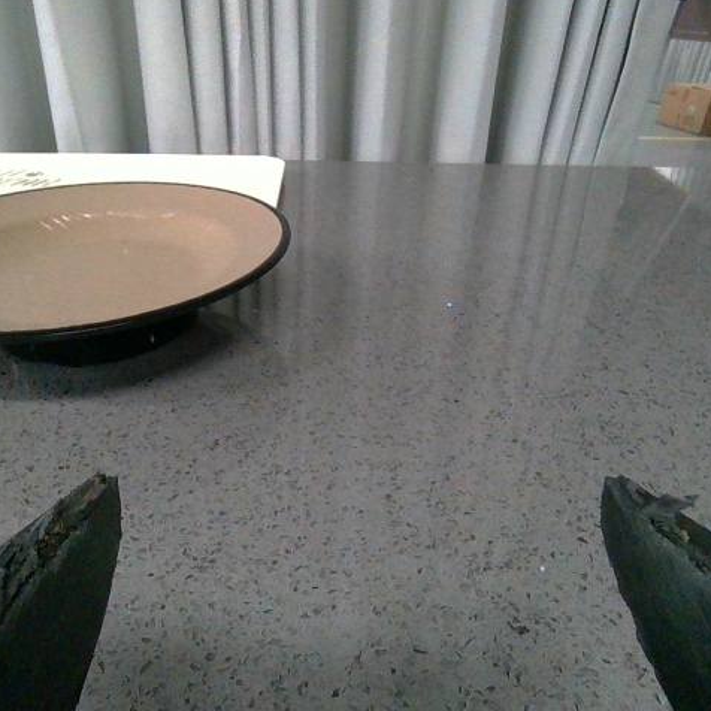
Operator: What is the forward (approach-axis) distance from the jaw tips to the plate at x=69, y=262?
Robot: I'd say 28.2cm.
Operator: Which way should the end effector shift to line up with the plate at x=69, y=262, left or right?
Robot: Easy: left.
